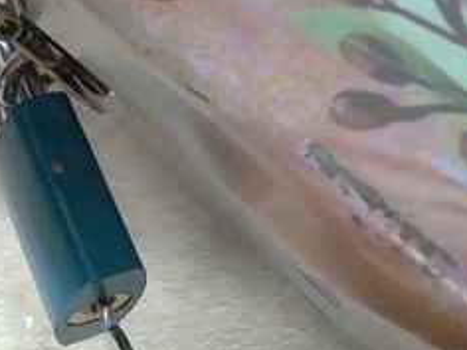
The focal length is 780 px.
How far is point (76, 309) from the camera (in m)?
0.087
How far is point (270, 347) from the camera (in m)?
0.128
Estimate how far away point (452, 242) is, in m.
0.042
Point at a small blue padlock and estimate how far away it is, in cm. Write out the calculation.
Position in the image: (70, 226)
Opposite edges: (23, 99), (108, 325)
Size in pixels = sqrt((108 - 23)**2 + (325 - 99)**2) = 241 px
Physical size ~ 2.8 cm
Distance = focal length * physical size / size in pixels = 780 * 2.8 / 241 = 9.1 cm
